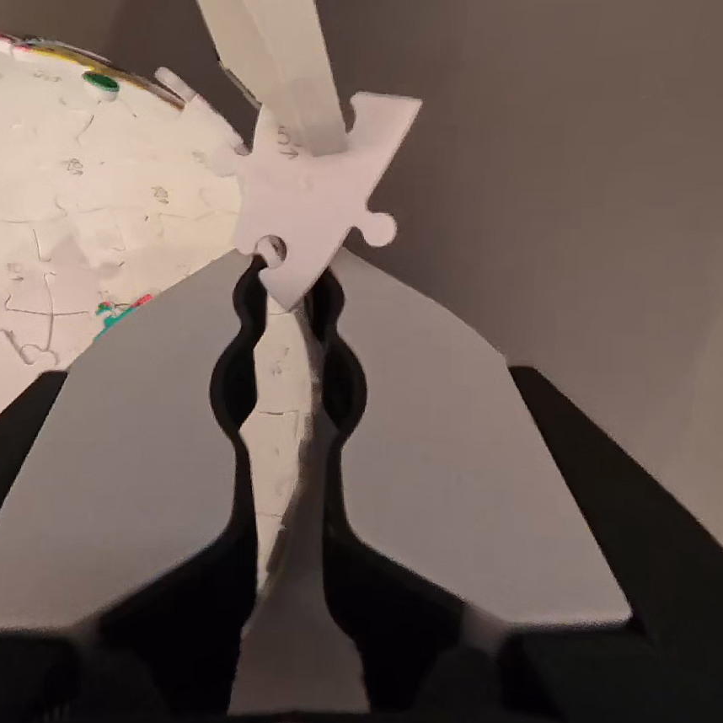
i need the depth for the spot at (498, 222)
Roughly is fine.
19 cm

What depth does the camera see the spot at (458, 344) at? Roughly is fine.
10 cm

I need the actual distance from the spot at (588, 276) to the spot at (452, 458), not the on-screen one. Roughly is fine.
11 cm

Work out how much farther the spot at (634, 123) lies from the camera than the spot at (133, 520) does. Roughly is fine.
11 cm

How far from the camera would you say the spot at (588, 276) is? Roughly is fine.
18 cm

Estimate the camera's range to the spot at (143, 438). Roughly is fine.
8 cm

